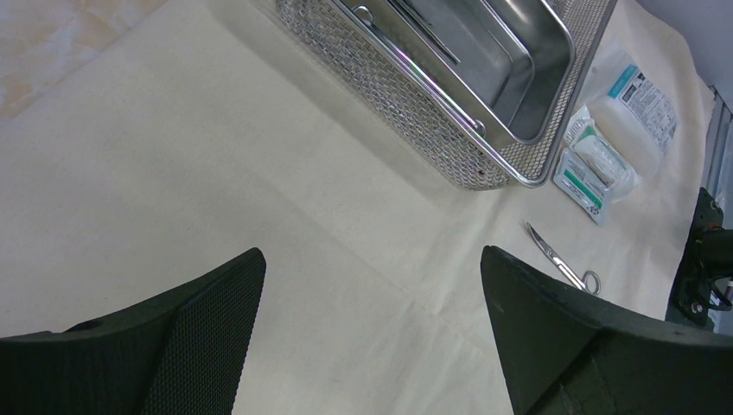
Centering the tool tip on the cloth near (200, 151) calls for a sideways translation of 113 mm to the left.
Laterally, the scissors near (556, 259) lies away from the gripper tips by 191 mm to the right.
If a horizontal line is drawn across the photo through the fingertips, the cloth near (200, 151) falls above it.
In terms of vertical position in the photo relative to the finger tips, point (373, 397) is further down.
